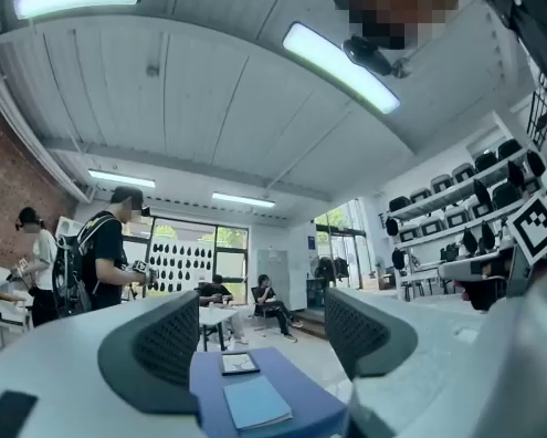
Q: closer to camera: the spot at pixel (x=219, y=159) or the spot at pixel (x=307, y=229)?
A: the spot at pixel (x=219, y=159)
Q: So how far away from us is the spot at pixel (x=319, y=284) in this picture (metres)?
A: ~4.95 m
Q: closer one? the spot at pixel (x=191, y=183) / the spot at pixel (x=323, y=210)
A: the spot at pixel (x=191, y=183)
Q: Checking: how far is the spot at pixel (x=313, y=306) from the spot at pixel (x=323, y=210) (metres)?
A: ~2.69 m
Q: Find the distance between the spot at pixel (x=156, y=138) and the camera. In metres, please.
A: ~1.88 m
